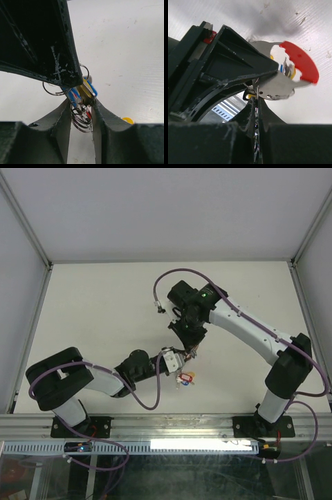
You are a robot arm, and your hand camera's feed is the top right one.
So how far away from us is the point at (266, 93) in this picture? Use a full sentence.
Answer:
Along the camera's viewing axis, the point at (266, 93) is 14.9 cm out.
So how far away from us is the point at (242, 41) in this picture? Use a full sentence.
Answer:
Along the camera's viewing axis, the point at (242, 41) is 15.0 cm out.
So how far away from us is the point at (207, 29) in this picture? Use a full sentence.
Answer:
Along the camera's viewing axis, the point at (207, 29) is 13.3 cm out.
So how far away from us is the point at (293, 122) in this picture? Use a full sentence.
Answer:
Along the camera's viewing axis, the point at (293, 122) is 39.2 cm out.
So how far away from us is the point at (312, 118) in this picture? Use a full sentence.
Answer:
Along the camera's viewing axis, the point at (312, 118) is 36.5 cm out.
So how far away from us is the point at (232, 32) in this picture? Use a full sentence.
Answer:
Along the camera's viewing axis, the point at (232, 32) is 14.4 cm out.
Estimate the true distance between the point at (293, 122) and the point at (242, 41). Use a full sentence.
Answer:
Measured point to point, the point at (293, 122) and the point at (242, 41) are 32.5 cm apart.
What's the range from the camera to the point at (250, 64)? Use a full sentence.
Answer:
Along the camera's viewing axis, the point at (250, 64) is 14.6 cm out.
